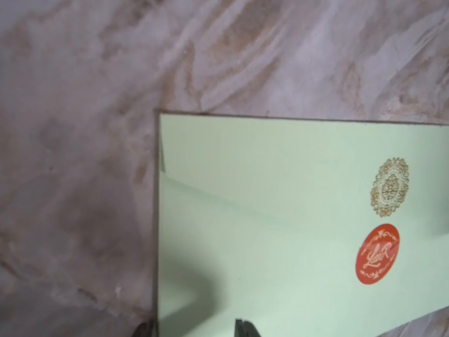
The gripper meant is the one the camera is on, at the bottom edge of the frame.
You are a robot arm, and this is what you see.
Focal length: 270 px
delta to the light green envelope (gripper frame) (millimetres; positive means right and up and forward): +28, +30, +24
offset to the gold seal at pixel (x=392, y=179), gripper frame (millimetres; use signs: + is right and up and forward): +91, +32, +50
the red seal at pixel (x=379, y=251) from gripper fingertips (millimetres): 102
